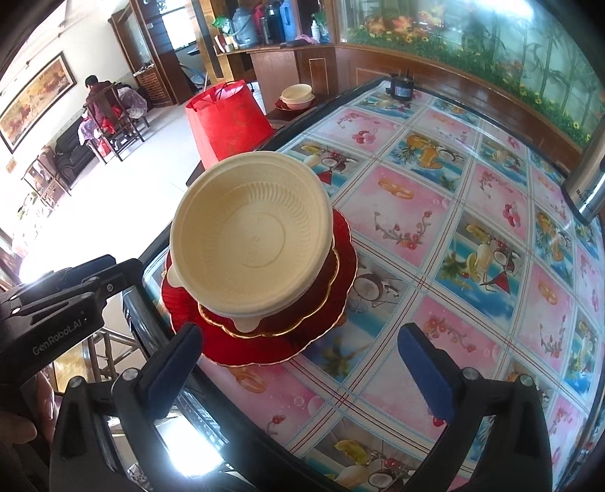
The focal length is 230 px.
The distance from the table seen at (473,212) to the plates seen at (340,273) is 22.8 cm.
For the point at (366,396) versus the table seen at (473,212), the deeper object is the table seen at (473,212).
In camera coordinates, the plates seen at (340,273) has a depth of 20.4 cm.
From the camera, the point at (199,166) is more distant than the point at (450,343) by 63.0 cm.
